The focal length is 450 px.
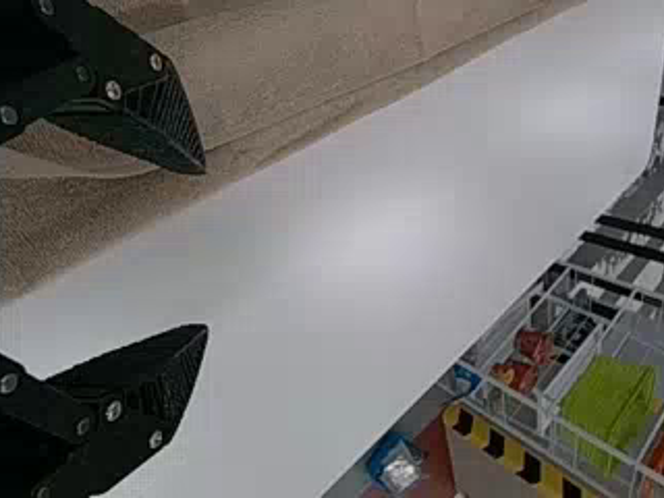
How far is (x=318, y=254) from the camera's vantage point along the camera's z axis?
0.404 meters

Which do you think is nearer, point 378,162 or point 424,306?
point 378,162

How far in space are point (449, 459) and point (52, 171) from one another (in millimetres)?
2780

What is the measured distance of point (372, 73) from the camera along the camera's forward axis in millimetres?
369

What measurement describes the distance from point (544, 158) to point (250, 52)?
0.458 metres

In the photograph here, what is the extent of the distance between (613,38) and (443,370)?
0.543 metres

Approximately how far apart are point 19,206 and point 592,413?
5.300 ft

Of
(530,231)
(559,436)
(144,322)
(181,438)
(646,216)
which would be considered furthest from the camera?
(646,216)

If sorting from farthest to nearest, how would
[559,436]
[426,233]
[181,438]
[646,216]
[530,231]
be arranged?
[646,216], [559,436], [530,231], [426,233], [181,438]

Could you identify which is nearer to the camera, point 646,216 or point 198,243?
point 198,243

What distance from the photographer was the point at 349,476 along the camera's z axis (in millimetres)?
1971

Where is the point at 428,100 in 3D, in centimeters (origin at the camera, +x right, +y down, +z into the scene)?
(9.4, -14.4, 43.0)

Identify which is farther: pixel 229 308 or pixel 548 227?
pixel 548 227

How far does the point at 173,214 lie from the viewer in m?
0.303

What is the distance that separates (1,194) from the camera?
24.9 centimetres

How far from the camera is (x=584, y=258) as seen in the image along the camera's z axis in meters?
2.827

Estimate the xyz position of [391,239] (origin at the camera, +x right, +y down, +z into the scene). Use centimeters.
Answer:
(6.1, -1.0, 45.8)

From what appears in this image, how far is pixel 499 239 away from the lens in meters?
0.589

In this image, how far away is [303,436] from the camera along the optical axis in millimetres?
466

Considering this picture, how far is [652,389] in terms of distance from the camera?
1482 mm

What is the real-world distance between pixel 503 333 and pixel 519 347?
0.453 metres

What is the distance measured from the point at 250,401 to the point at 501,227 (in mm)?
382

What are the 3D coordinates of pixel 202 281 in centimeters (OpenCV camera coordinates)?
(-9.5, 2.4, 34.4)
